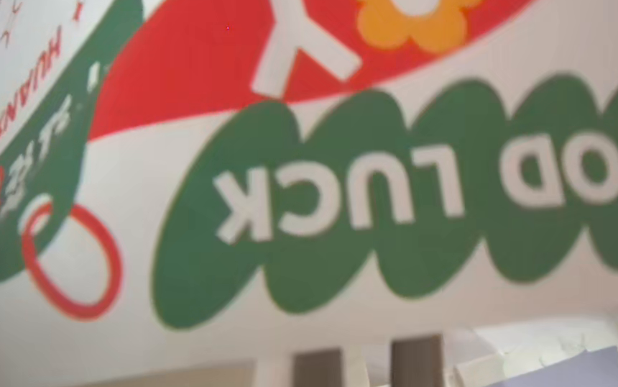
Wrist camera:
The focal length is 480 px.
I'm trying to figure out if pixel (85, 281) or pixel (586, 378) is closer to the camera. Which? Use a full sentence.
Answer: Of pixel (85, 281) and pixel (586, 378), the camera is closer to pixel (85, 281).
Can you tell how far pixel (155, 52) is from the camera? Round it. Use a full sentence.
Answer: The distance from the camera to pixel (155, 52) comes out to 8 centimetres.
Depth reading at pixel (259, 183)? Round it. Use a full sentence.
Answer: The distance from the camera to pixel (259, 183) is 6 centimetres.
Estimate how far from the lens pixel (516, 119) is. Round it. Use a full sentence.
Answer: The camera is separated from pixel (516, 119) by 6 centimetres.
